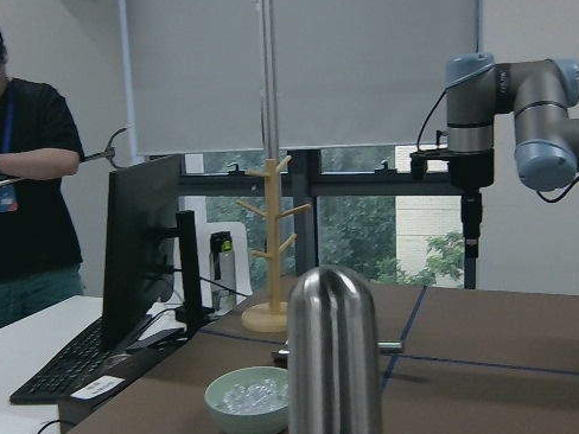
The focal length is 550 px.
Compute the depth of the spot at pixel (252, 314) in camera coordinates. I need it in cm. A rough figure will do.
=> 119 centimeters, roughly.
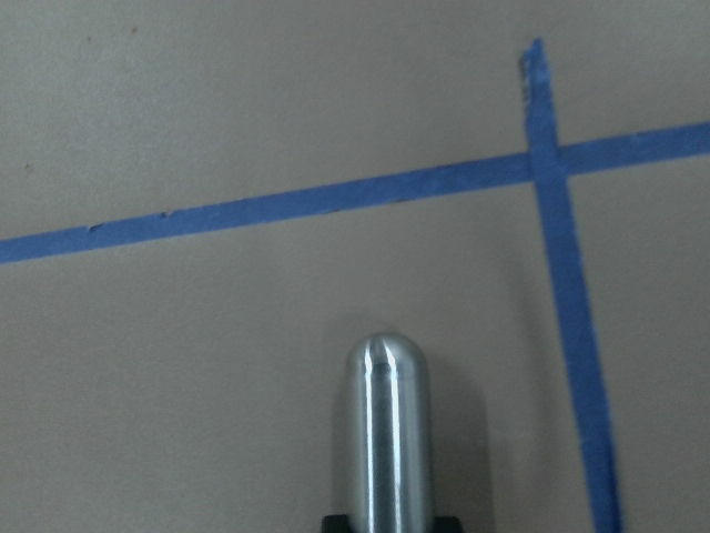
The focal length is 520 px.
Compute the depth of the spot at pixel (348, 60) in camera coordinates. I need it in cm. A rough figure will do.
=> 18 centimeters, roughly.
